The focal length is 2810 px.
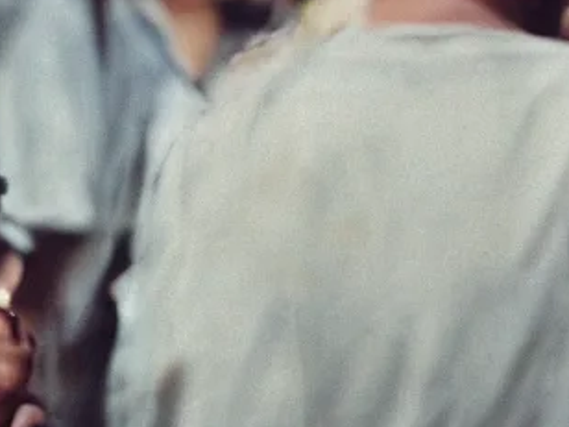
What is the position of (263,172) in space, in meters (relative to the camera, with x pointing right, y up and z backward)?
(-0.02, 0.04, -2.53)

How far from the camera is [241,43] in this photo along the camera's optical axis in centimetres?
710

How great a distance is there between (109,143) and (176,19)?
212 cm

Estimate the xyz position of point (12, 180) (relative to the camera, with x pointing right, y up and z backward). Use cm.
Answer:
(-46, 6, -477)

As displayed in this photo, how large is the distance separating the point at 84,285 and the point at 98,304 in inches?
2.7

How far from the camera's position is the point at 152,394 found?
8.47 feet

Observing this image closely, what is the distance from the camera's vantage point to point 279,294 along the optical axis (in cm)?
253

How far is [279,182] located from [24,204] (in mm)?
2266

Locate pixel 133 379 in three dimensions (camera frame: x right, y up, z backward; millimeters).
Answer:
(-141, -156, -2627)

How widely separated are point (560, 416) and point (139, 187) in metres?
2.60

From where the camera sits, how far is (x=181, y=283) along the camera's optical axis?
2.57 meters

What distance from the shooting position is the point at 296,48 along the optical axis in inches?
106

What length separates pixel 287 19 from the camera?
24.4ft

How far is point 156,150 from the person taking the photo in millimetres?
4982

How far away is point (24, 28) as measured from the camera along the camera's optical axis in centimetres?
489

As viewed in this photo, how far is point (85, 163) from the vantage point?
191 inches
